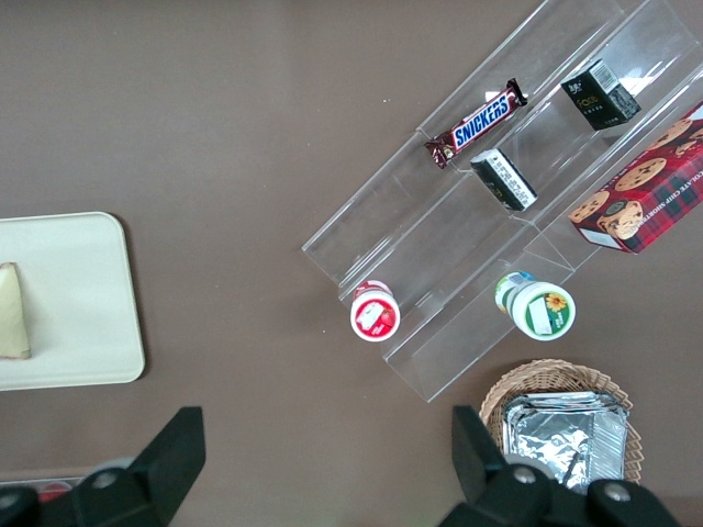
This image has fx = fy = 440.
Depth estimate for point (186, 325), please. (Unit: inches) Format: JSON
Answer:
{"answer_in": 24.9}
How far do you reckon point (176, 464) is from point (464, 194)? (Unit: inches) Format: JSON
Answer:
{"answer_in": 21.0}
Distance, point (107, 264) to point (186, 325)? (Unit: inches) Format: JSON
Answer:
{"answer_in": 5.5}
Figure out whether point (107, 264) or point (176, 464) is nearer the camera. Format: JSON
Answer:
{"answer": "point (176, 464)"}
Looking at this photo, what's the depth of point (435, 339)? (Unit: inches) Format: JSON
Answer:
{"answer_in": 23.5}
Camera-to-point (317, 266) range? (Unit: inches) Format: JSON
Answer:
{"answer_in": 24.2}
